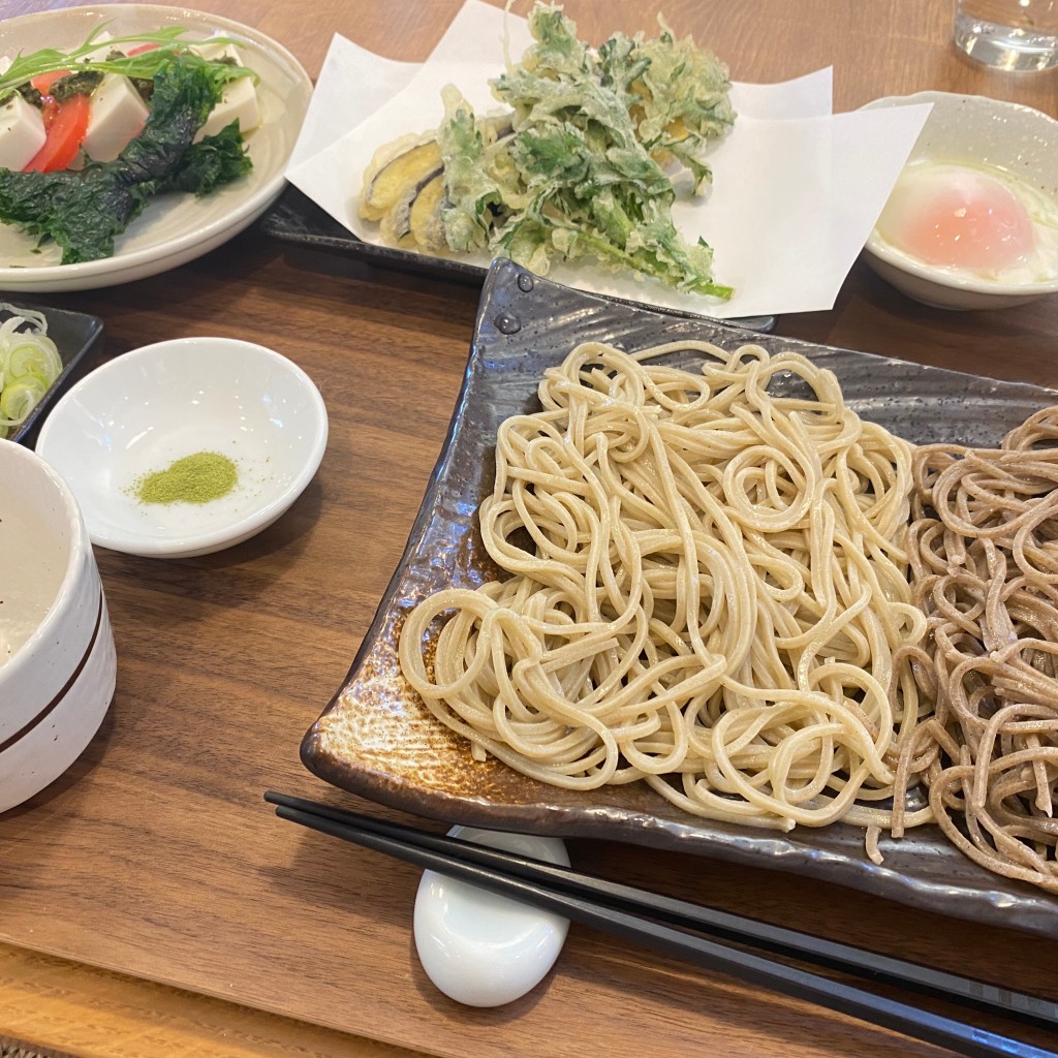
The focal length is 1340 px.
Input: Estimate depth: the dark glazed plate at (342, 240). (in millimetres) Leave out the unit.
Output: 500
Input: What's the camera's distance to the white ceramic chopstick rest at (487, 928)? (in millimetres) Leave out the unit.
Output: 342
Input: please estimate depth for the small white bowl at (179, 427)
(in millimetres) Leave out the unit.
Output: 447
